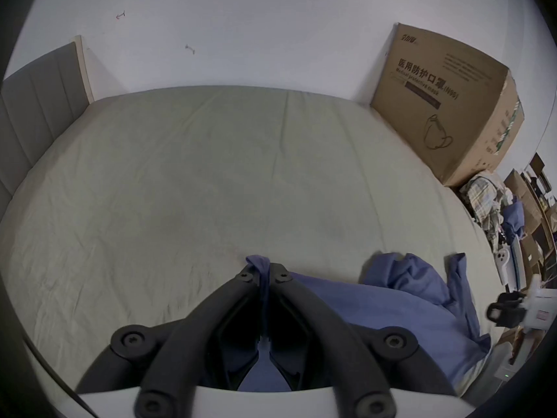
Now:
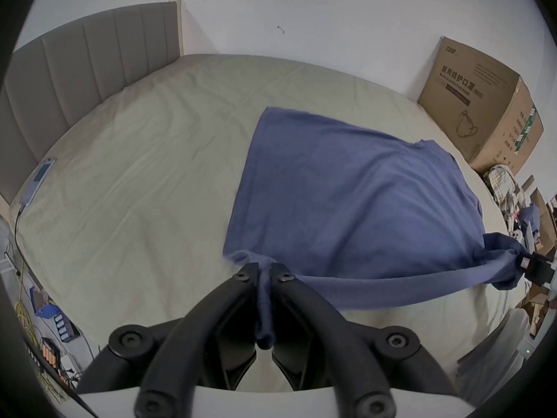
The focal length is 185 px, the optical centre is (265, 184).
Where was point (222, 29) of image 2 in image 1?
[125, 62]
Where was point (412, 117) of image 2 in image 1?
[365, 138]
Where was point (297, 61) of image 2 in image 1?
[214, 84]
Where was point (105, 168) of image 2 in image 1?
out of view
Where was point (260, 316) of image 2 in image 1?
on the gripper
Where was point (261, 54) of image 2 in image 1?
[172, 83]
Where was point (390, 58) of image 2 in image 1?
[331, 60]
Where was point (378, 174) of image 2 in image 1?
hidden
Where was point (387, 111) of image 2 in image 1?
[329, 143]
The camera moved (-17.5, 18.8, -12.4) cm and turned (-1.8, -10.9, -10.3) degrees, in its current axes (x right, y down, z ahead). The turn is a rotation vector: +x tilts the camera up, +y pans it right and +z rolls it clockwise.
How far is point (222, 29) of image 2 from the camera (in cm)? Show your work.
Match in image 1: (125, 62)
Lens distortion: too large to triangulate
Depth by eye ≈ 77.2 cm
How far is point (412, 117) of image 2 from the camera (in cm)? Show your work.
Match in image 1: (365, 138)
Lens distortion: too large to triangulate
Depth by eye ≈ 58.7 cm
